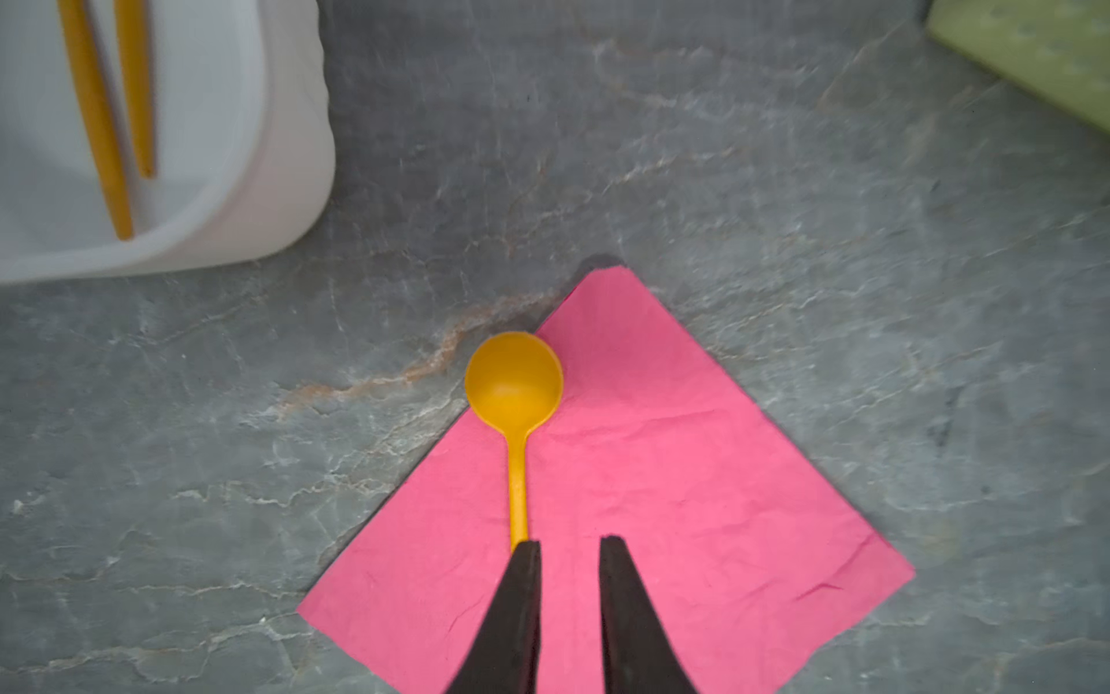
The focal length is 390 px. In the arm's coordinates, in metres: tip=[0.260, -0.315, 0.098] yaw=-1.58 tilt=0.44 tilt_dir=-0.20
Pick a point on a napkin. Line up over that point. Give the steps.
Napkin: at (661, 461)
Spot straight below the gripper: (541, 455)
Gap right in the image ~ 0.055 m
Gap up in the image ~ -0.004 m
Image right, in the arm's axes = (cos(yaw), sin(yaw)) = (cos(-1.58), sin(-1.58)) = (-0.009, -1.000)
Image up, in the arm's axes = (-sin(yaw), cos(yaw)) = (1.000, -0.009)
Move = gap right * image right + gap up * image up = 0.055 * (-0.009, -1.000) + (-0.004) * (1.000, -0.009) = (-0.004, -0.055) m
Target = tip + move = (0.260, -0.315) + (-0.004, -0.055) = (0.256, -0.370) m
Length of the move = sqrt((-0.004)**2 + (-0.055)**2) = 0.055 m
Lined up already (within 0.02 m)? 0.055 >= 0.02, so no
